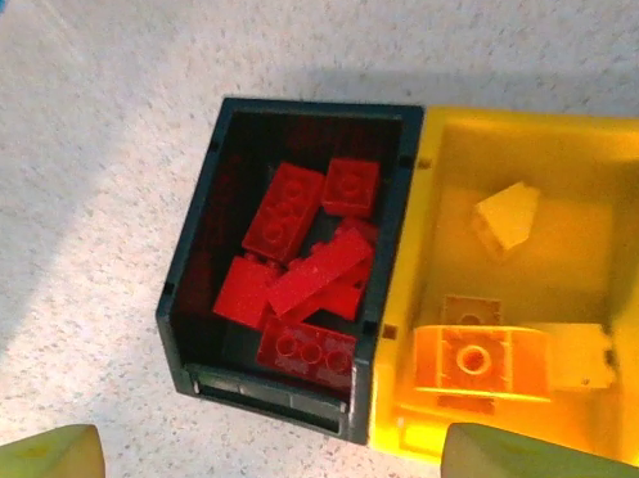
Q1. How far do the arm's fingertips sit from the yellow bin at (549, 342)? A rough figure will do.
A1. 22 centimetres, roughly.

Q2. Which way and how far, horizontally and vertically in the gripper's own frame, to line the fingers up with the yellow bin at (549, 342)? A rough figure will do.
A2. Go 14 centimetres right and 8 centimetres down.

